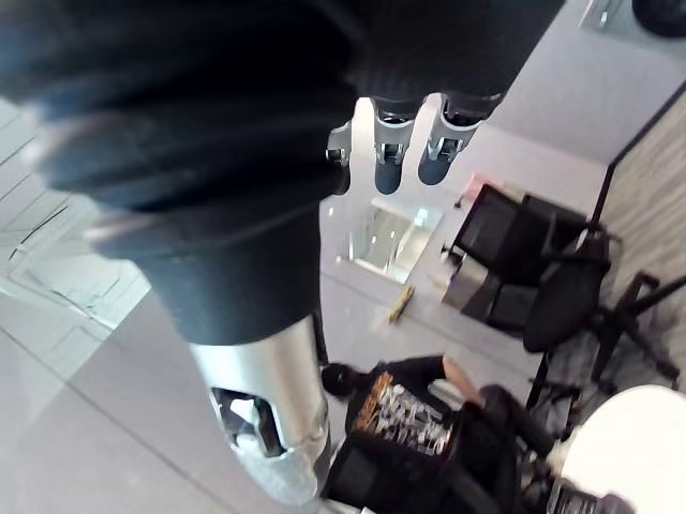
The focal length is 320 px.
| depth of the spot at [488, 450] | 1039 mm |
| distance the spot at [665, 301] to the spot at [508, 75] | 1800 mm |
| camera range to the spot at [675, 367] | 1065 mm |
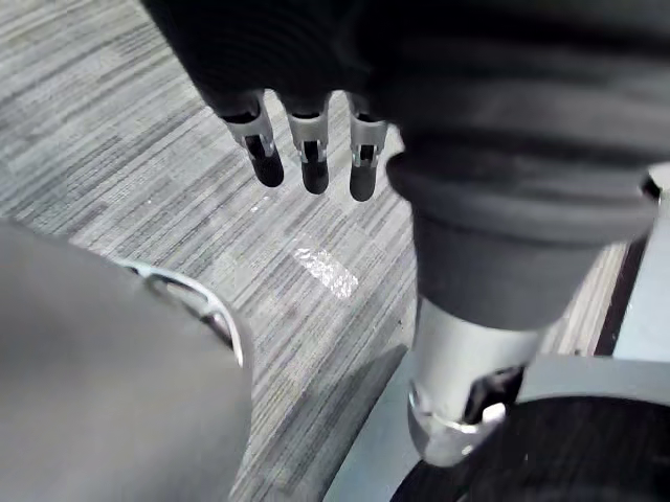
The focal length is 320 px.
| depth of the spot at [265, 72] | 66 mm |
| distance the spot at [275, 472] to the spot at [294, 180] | 476 mm |
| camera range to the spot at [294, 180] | 593 mm |
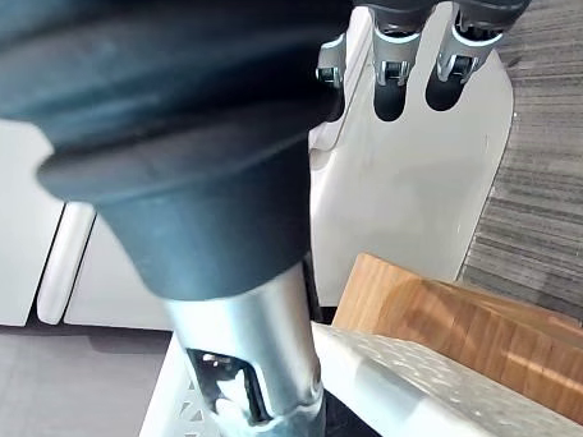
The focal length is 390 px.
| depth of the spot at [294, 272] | 62 mm |
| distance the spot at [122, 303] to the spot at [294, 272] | 349 mm |
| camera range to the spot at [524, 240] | 651 mm |
